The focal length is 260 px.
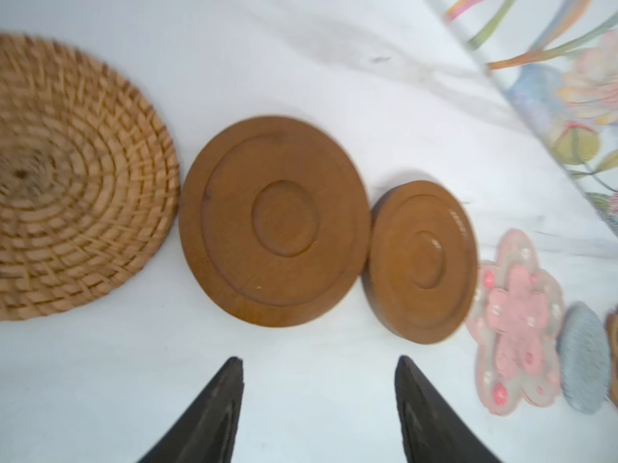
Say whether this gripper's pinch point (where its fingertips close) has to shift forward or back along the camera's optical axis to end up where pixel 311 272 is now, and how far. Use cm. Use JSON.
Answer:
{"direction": "forward", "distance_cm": 5.4}

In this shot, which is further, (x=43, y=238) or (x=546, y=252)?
(x=546, y=252)

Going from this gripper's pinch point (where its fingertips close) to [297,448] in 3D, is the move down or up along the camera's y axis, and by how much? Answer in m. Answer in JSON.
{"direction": "down", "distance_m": 0.066}

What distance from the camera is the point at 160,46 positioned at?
134mm

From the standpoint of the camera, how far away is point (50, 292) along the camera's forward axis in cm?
11.0

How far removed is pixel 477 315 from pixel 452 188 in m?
0.103

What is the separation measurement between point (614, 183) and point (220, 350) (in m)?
0.516

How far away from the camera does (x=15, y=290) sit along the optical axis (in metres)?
0.106

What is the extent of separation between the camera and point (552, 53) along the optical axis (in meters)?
0.248

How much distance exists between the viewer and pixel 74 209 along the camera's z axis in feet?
0.372

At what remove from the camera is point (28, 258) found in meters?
0.108

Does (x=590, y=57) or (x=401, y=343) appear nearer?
(x=401, y=343)

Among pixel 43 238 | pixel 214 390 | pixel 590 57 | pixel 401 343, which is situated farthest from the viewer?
pixel 590 57

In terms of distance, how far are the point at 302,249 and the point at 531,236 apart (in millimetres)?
259

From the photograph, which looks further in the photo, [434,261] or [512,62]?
[512,62]

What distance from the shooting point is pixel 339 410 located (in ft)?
0.530

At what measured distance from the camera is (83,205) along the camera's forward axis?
115mm

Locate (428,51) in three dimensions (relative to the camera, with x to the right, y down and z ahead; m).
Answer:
(0.103, -0.145, 0.216)

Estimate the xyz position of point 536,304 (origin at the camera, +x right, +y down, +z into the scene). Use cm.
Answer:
(22.8, 6.8, 25.3)

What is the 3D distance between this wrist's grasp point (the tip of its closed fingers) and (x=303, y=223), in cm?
7.6

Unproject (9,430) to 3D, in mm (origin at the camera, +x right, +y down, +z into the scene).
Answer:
(-114, 71, 106)

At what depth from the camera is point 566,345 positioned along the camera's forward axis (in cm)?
26.4

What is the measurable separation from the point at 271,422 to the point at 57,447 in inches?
3.51

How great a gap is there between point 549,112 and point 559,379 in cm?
27.8

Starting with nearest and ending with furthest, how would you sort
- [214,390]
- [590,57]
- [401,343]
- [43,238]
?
[214,390], [43,238], [401,343], [590,57]

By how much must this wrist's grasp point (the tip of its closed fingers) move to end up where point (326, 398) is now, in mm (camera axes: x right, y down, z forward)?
(8, 45, 63)

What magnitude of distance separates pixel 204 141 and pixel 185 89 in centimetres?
2.7
